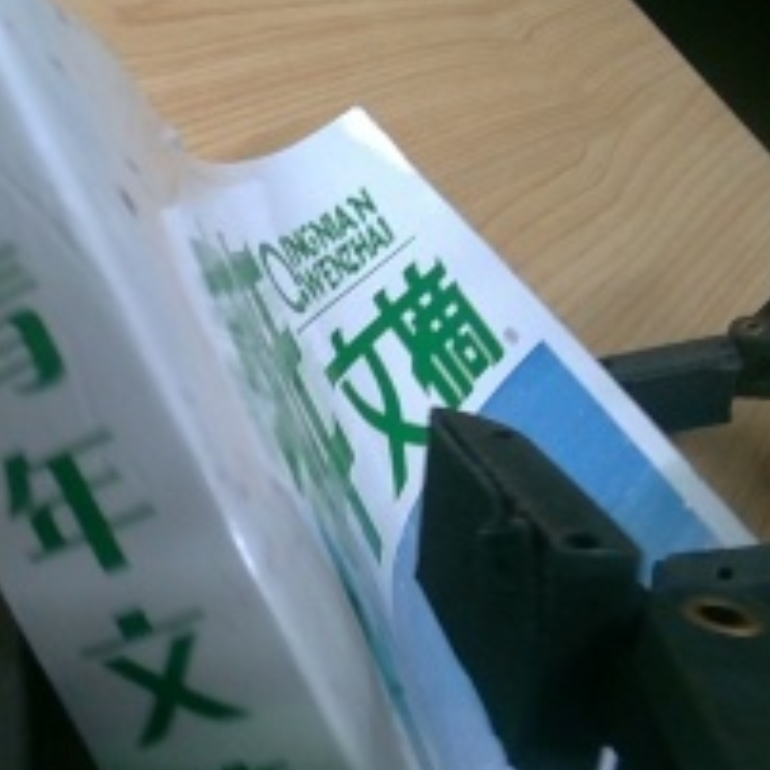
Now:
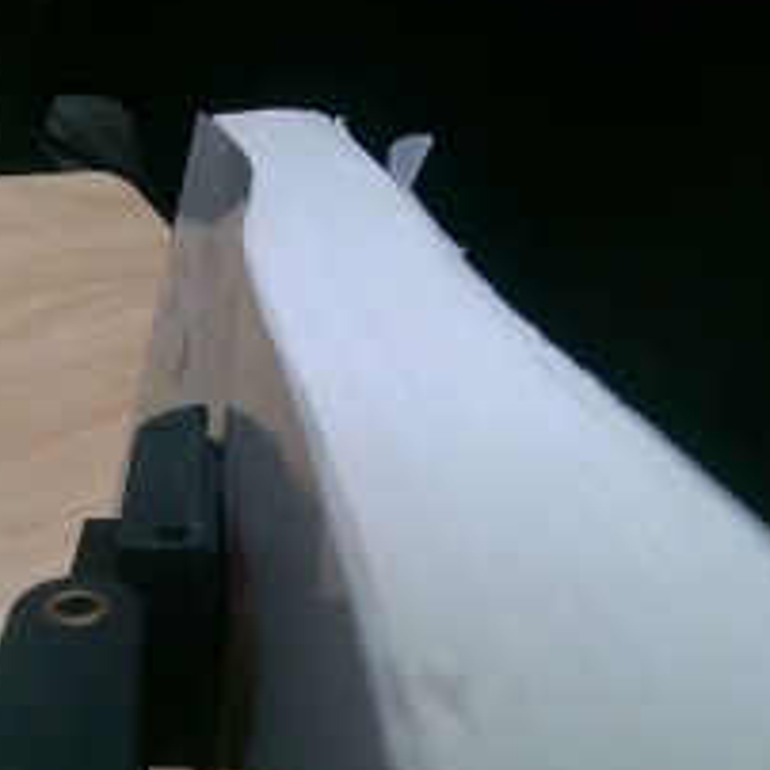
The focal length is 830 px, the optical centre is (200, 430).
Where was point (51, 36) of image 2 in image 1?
out of view
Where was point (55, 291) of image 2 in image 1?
out of view
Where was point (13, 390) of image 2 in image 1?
out of view
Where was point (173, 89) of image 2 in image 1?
out of view
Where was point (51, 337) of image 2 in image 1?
out of view
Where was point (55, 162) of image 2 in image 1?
out of view
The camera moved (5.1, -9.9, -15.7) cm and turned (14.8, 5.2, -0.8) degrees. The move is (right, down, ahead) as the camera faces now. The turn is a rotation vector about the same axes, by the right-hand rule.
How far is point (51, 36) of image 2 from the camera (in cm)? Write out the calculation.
Same point in image 1: out of view, so can't triangulate
Estimated depth ≈ 142.8 cm
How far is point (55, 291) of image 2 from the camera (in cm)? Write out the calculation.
Same point in image 1: out of view, so can't triangulate
Estimated depth ≈ 51.9 cm
